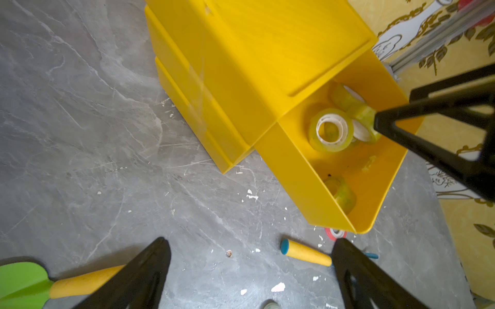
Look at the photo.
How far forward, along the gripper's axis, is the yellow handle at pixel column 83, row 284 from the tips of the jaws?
5.6 cm
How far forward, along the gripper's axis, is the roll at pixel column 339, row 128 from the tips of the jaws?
13.4 cm
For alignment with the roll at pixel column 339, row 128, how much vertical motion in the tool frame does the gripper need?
up by 1.6 cm
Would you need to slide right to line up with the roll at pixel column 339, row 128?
yes
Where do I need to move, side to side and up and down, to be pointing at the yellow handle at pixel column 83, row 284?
left by 20.2 cm, then down by 14.5 cm
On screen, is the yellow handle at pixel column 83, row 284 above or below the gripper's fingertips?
below
